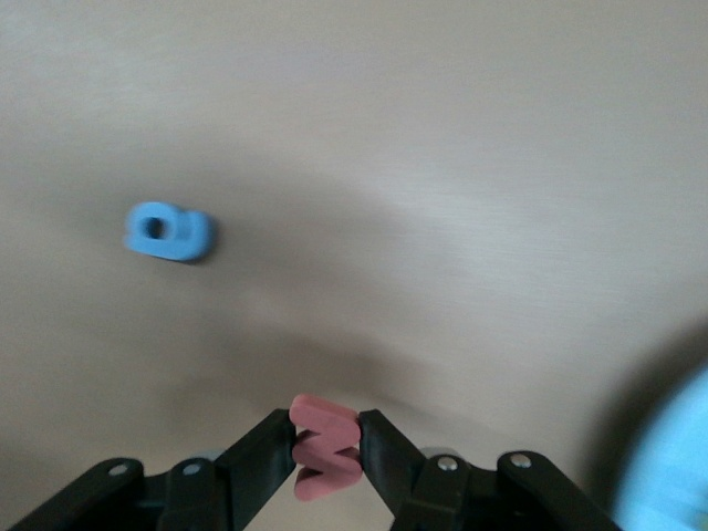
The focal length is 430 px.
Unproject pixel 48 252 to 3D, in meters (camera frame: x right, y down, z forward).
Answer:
(-0.142, -0.007, 0.196)

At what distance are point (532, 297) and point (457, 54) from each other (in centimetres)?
11.0

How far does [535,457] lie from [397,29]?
169 mm

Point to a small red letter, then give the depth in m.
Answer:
[325,447], 0.135 m

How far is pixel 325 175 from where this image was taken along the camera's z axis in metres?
0.188

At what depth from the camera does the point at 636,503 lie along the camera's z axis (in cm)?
17.6

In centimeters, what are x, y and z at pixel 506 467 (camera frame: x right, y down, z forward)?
(3.6, 4.8, 10.2)

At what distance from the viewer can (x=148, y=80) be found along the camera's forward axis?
0.187 m

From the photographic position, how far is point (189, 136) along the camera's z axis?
0.189 metres

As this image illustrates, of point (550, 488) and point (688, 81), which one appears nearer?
point (550, 488)

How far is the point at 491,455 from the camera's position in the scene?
0.645 ft

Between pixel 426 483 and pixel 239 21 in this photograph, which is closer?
pixel 426 483

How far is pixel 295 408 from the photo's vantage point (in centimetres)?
13.4

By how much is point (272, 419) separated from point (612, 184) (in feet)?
0.555

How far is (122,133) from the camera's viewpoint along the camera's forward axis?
19.0cm

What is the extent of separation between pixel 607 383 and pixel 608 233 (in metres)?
0.067

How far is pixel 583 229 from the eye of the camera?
7.33 inches
